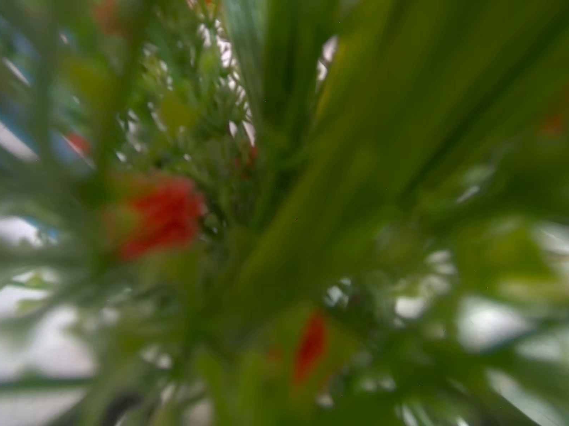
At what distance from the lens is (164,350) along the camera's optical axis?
96mm

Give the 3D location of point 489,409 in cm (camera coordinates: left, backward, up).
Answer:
(-5.0, -5.8, -4.5)

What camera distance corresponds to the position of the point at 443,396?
7.4 cm

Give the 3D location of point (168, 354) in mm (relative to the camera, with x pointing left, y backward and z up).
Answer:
(46, -95, -52)

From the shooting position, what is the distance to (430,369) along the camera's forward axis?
82 millimetres

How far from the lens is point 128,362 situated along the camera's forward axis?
3.56 inches

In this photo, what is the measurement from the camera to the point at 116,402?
0.068 m

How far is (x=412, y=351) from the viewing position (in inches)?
3.62

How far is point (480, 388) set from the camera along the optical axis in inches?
2.78

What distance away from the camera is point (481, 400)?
0.197 ft

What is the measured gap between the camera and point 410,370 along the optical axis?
0.287 feet

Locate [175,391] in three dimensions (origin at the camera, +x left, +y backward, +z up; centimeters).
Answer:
(4.0, -8.9, -6.1)
